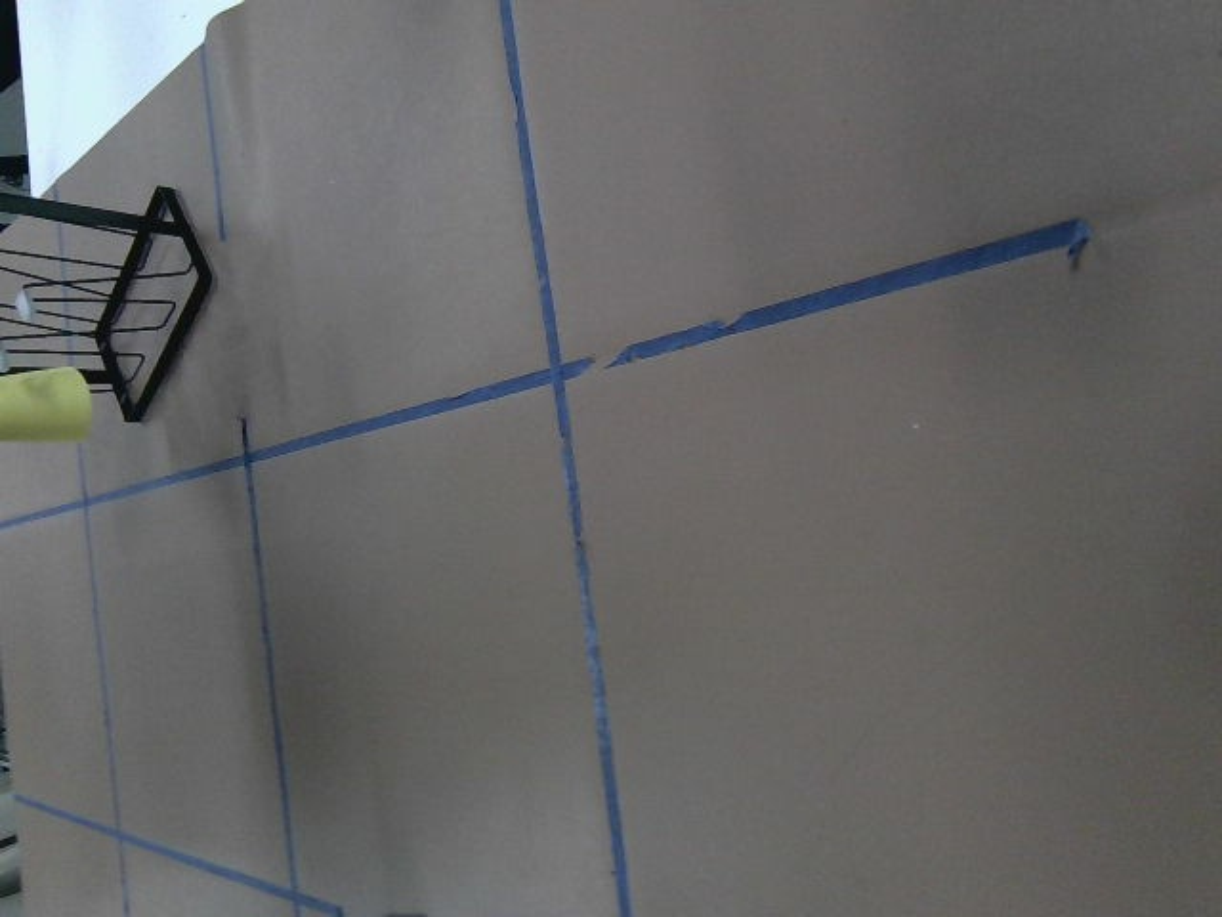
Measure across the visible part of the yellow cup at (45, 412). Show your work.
True size ≈ 6.8 cm
Opposite edges: (45, 369), (45, 440)
Size in pixels = 440 - 369 = 71 px
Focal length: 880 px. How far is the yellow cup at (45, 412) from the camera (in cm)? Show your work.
Depth = focal length × true size / size in pixels = 880 × 6.8 / 71 = 84.3 cm
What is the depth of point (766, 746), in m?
0.473
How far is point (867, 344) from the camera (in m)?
0.428
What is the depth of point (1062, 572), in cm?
37.6
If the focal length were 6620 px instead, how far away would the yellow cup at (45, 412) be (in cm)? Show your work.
Depth = focal length × true size / size in pixels = 6620 × 6.8 / 71 = 634.0 cm
